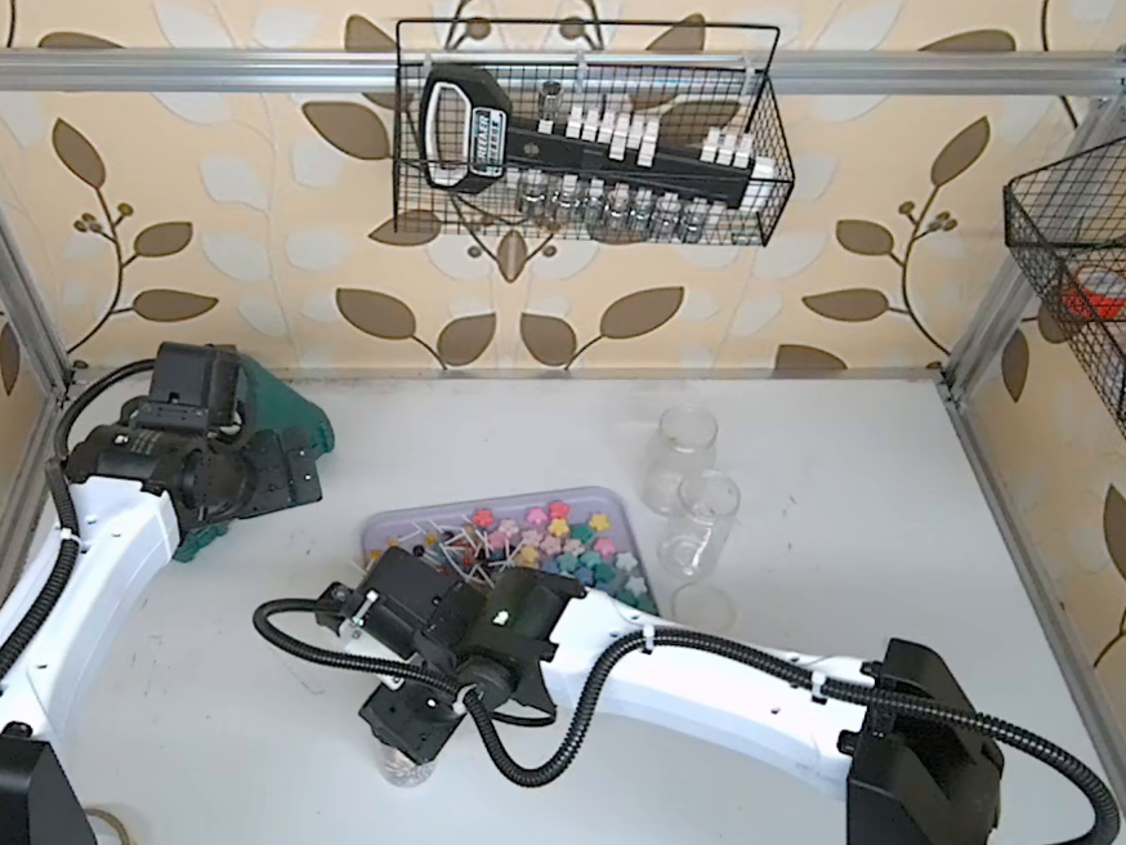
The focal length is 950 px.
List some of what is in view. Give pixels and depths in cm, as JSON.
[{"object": "clear jar of star candies", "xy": [687, 434], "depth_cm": 102.2}, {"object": "black socket set holder", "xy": [621, 168], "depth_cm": 84.1}, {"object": "red lidded jar in basket", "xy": [1103, 298], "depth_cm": 82.7}]
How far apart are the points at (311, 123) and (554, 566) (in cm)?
53.7
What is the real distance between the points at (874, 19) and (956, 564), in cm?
57.6
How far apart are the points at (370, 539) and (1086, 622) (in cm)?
79.2
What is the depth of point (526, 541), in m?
1.049
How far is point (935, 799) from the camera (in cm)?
47.3
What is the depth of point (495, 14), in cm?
90.7
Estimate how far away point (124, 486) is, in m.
0.573
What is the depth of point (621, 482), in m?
1.113
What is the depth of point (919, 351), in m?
1.233
